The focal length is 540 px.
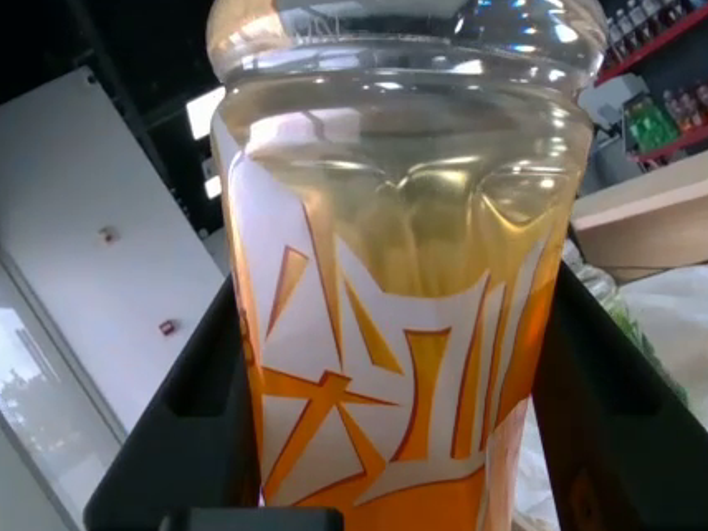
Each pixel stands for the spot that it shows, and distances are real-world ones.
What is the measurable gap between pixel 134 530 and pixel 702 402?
2.043 ft

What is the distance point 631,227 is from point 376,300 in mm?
992

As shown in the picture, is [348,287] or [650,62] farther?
[650,62]

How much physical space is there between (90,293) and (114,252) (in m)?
0.262

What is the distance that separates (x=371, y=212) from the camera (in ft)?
0.254

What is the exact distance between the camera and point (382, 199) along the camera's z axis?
0.253 feet

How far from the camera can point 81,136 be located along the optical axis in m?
3.013

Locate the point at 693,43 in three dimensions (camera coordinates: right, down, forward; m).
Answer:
(1.374, -0.898, 2.183)

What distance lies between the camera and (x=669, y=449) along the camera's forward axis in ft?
0.239

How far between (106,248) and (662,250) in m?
2.824

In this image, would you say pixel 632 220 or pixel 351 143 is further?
pixel 632 220

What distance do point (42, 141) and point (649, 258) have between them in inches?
121.29

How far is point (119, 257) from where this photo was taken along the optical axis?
3004 millimetres

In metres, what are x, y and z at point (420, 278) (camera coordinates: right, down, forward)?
(0.010, 0.002, 0.079)

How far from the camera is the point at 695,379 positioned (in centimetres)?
57.6

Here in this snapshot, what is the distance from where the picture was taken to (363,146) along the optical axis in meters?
0.076

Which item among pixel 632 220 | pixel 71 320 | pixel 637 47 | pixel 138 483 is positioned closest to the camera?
pixel 138 483

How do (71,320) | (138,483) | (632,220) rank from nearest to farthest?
(138,483) → (632,220) → (71,320)

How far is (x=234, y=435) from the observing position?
3.01 inches

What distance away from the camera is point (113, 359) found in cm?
295.0

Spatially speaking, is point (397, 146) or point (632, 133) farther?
point (632, 133)

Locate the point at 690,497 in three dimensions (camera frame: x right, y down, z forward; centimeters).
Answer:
(4.2, 2.9, 6.6)

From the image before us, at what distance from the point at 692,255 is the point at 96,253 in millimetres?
2897
